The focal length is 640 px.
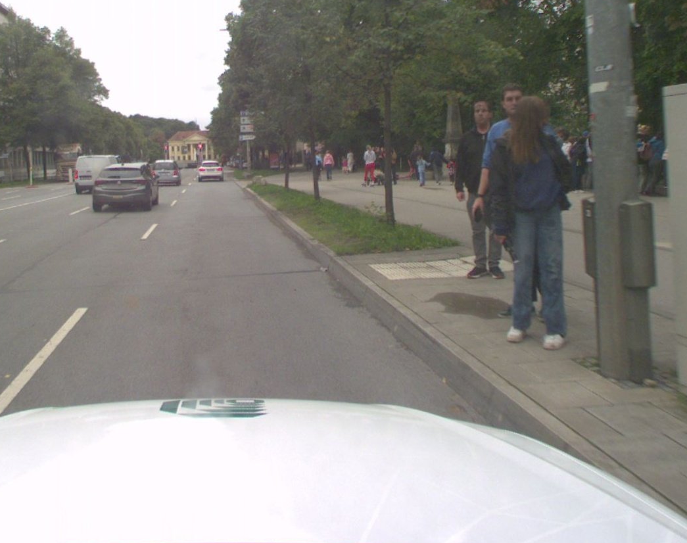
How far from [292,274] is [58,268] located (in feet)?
10.9

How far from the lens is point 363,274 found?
24.6ft

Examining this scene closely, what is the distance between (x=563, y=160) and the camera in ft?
15.9

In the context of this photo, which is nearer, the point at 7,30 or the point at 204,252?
the point at 204,252

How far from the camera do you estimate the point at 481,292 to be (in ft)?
21.6

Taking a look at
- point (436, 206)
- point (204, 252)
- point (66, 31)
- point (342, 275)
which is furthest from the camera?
point (66, 31)

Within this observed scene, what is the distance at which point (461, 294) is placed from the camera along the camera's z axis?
6.55 meters

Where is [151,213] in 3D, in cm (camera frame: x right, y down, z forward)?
(-529, -151, 1690)

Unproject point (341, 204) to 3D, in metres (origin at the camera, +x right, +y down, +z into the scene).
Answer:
(-0.13, -1.63, 15.99)

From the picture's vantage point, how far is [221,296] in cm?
705

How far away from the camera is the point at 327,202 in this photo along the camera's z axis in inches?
640

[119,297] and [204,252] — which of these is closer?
[119,297]

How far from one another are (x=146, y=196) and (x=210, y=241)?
24.1ft

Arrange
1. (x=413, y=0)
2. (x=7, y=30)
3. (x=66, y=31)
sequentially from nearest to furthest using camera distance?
1. (x=413, y=0)
2. (x=7, y=30)
3. (x=66, y=31)

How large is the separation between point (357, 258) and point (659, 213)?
7213 millimetres

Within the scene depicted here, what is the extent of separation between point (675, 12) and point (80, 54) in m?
68.8

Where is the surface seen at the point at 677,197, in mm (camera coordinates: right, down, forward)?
(7117, -1763, 15961)

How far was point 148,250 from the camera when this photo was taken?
404 inches

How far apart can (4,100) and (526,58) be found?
4795 cm

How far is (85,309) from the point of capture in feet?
20.4

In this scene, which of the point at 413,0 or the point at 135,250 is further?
the point at 135,250

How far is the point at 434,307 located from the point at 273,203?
1267 centimetres

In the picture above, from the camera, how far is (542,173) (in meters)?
4.78
